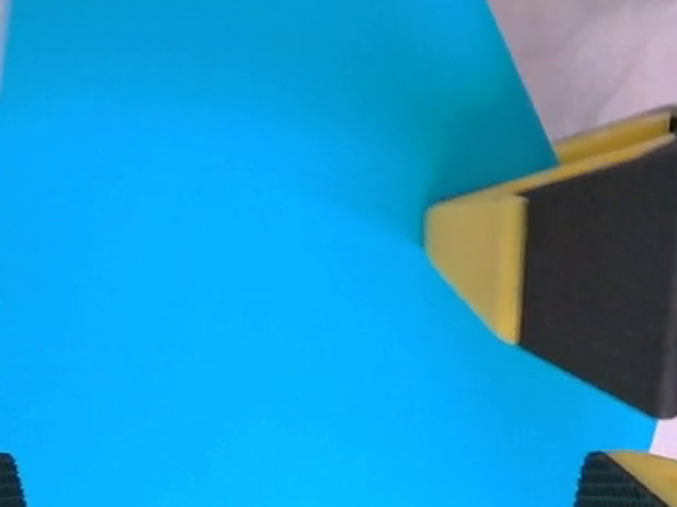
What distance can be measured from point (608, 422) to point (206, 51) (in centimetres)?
16.8

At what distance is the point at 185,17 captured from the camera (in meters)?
0.195

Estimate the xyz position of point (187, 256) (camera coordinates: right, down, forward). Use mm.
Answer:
(-42, 1, 200)

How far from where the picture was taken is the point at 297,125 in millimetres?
209

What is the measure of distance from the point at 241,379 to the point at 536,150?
10.9 cm

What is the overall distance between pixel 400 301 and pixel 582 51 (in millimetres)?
132

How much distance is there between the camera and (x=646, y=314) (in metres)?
0.156

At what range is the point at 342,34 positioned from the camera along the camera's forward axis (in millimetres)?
213

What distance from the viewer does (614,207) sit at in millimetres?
154

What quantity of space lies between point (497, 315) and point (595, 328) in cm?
2.2

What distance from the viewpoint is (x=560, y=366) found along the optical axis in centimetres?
16.8

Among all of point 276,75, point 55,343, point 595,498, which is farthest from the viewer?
point 276,75

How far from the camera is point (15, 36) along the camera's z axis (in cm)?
17.5

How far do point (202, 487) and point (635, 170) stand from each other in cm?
14.2

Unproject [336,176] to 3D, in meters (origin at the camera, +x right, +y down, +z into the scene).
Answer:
(-0.001, -0.023, 0.213)

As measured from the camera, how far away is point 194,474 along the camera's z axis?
207 millimetres

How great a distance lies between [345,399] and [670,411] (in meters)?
0.094

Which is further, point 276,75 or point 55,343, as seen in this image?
point 276,75

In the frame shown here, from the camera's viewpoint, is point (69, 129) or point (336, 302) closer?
point (69, 129)

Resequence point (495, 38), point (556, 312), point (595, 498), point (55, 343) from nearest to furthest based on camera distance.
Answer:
point (595, 498) → point (556, 312) → point (55, 343) → point (495, 38)

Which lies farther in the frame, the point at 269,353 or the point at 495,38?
the point at 495,38

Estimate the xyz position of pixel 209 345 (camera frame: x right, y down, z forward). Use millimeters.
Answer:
(-36, 26, 206)

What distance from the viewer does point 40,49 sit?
0.178 meters
